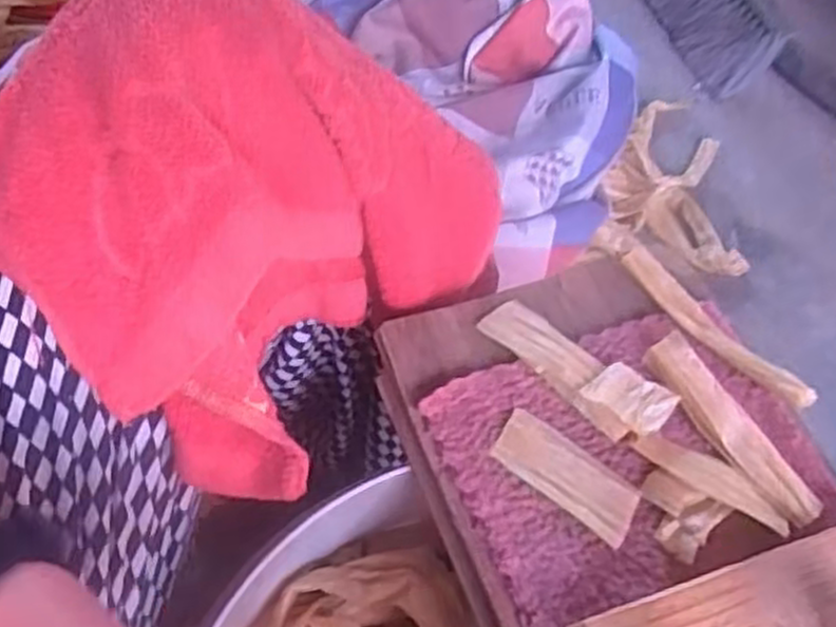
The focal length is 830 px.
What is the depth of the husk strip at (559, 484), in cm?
33.7
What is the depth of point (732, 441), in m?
0.341
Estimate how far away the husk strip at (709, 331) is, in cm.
37.1
